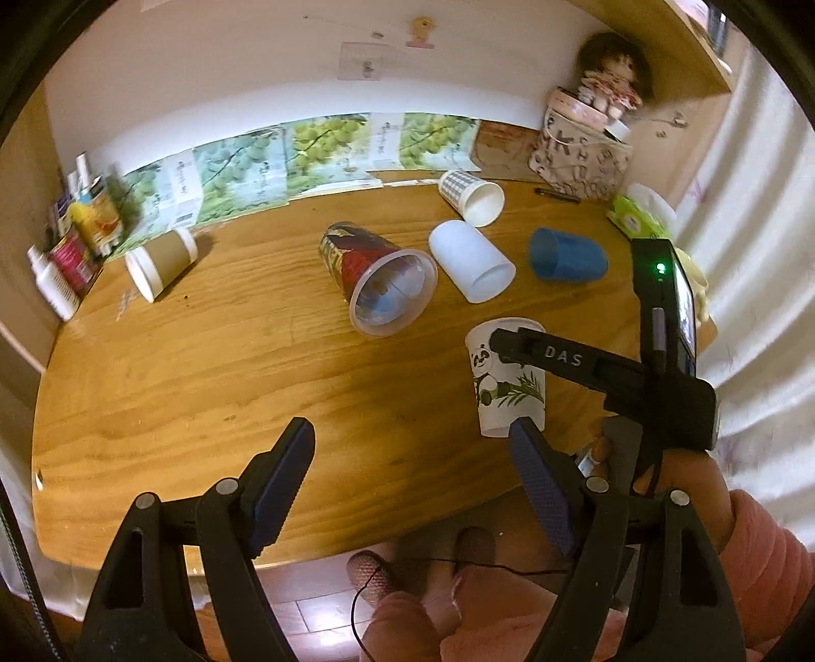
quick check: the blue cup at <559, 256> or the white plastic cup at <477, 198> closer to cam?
the blue cup
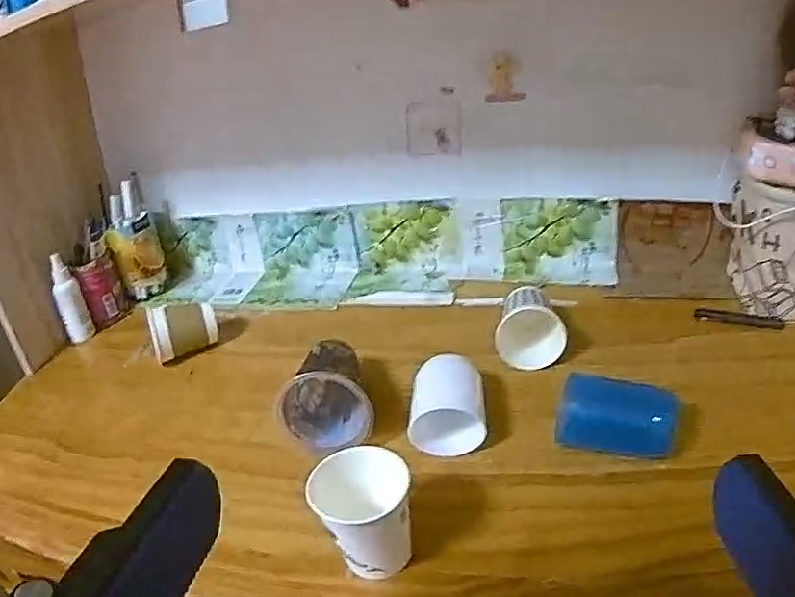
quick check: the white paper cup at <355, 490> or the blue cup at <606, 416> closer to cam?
the white paper cup
